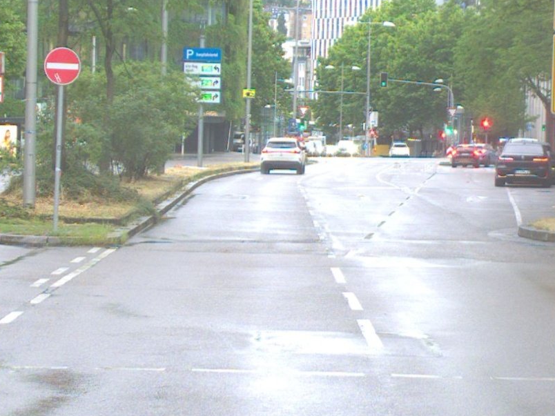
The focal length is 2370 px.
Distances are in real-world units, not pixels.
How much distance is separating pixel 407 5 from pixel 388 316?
66.1 ft

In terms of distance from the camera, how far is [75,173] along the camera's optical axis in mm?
48710

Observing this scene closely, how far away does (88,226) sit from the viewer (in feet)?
132

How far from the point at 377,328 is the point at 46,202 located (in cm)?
2201

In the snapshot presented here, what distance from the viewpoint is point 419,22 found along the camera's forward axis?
138ft

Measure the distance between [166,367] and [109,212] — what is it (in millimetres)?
27040

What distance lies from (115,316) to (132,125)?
1306 inches

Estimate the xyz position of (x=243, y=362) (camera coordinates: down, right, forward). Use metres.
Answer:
(1.13, -0.25, 17.37)

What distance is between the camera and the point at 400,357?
18369 mm

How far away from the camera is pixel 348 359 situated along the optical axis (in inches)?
702

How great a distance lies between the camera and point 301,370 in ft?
55.7

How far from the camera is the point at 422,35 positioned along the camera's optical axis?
41997mm

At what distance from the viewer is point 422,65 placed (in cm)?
4201

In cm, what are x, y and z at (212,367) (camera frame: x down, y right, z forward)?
(114, -46, 1698)

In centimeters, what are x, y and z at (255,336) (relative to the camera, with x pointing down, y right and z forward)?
(107, -19, 1985)

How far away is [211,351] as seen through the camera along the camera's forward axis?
1823cm
